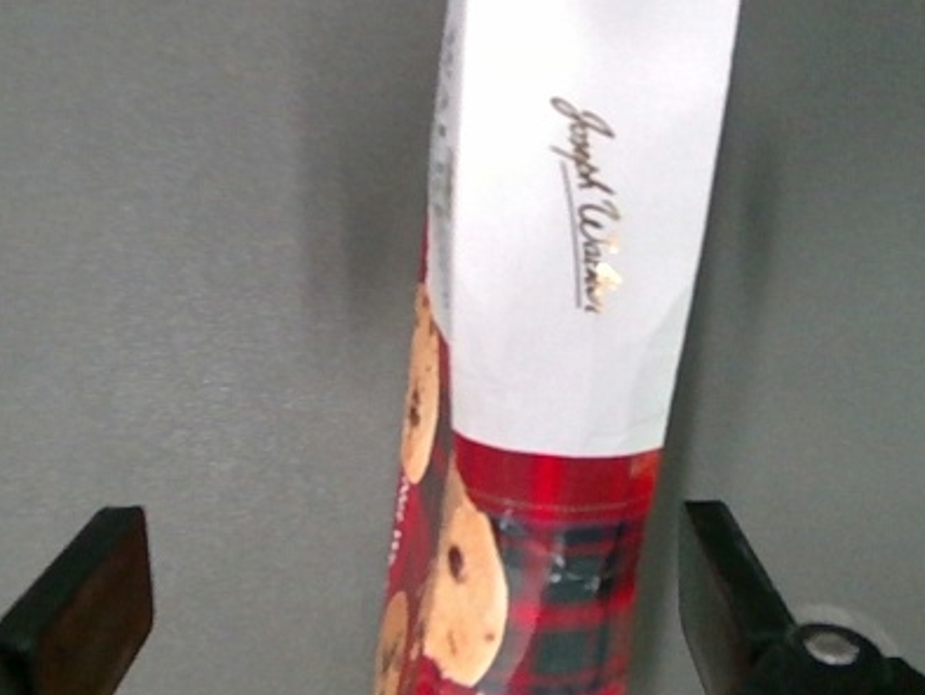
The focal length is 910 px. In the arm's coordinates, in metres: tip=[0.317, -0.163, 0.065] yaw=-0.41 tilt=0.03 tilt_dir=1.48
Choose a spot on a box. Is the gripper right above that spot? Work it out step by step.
Box: at (588, 205)
Where the gripper would land: (407, 496)
Offset right in the picture ≈ 0.030 m
Offset up in the picture ≈ 0.057 m
Picture right, in the arm's axes = (cos(yaw), sin(yaw)) = (cos(-0.41), sin(-0.41)) = (0.917, -0.399)
Picture up, in the arm's axes = (-sin(yaw), cos(yaw)) = (0.399, 0.917)
Move = offset right × picture right + offset up × picture up = 0.030 × (0.917, -0.399) + 0.057 × (0.399, 0.917) = (0.050, 0.040) m
Goal = tip + move = (0.317, -0.163) + (0.050, 0.040) = (0.367, -0.123) m
Length of the move = √(0.050² + 0.040²) = 0.064 m
Lined up (within 0.02 m)? 0.064 ≥ 0.02, so no
